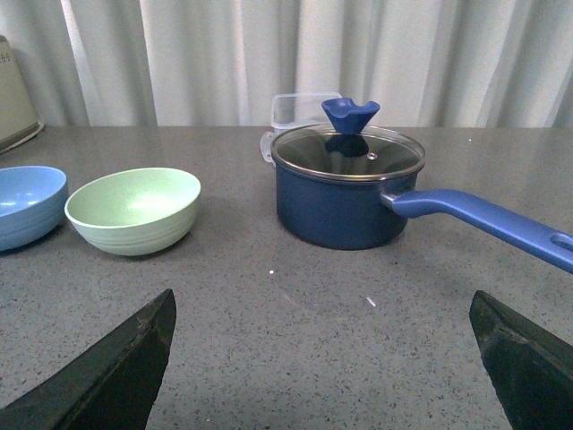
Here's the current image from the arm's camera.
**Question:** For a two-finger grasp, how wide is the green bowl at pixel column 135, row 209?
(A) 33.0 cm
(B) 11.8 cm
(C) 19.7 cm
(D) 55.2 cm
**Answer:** B

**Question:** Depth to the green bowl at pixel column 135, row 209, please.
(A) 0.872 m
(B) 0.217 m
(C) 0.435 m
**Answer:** C

